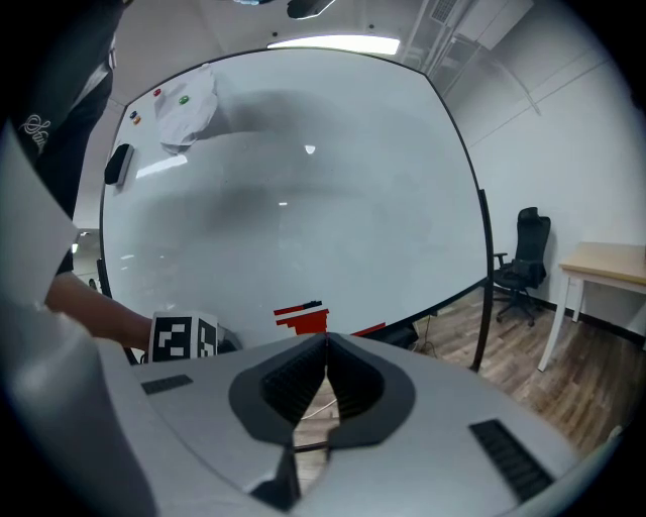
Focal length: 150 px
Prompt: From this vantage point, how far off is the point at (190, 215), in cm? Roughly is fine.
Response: The depth is 24 centimetres.

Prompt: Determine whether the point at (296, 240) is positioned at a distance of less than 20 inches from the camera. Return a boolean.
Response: True

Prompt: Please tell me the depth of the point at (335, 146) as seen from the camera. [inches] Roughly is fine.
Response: 11 inches, roughly.

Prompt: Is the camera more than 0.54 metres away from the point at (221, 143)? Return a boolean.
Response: False

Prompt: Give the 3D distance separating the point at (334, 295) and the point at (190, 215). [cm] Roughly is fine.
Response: Close to 33 centimetres.

